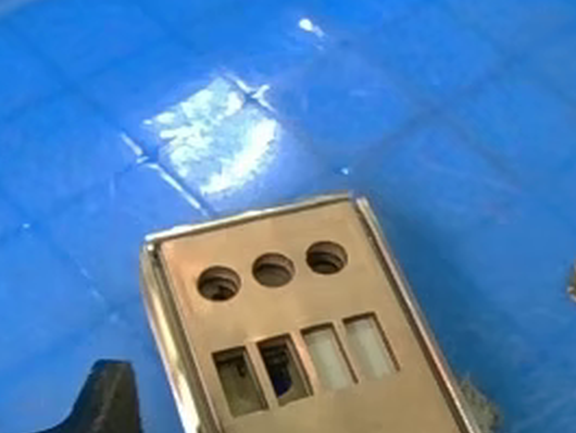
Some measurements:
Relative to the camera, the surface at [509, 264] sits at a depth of 27.9 cm.
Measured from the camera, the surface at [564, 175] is 30.5 cm away.
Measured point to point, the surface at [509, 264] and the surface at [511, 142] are 5.3 cm apart.
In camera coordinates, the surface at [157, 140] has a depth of 31.1 cm.
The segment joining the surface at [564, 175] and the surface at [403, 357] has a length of 10.7 cm.
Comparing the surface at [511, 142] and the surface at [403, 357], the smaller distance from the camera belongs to the surface at [403, 357].
